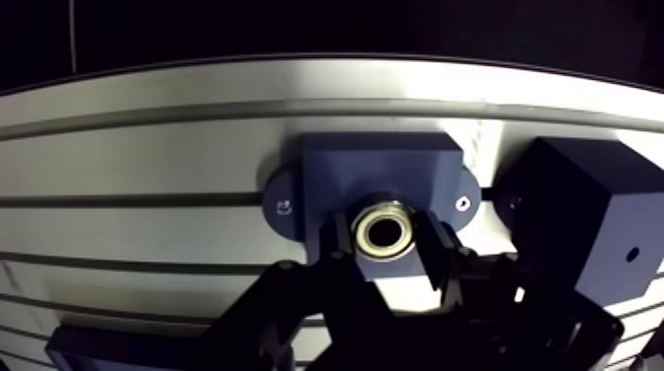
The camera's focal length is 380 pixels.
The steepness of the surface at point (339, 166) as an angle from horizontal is 1°.
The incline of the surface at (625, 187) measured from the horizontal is 88°.
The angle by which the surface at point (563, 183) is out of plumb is 3°.
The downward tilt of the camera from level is 62°.
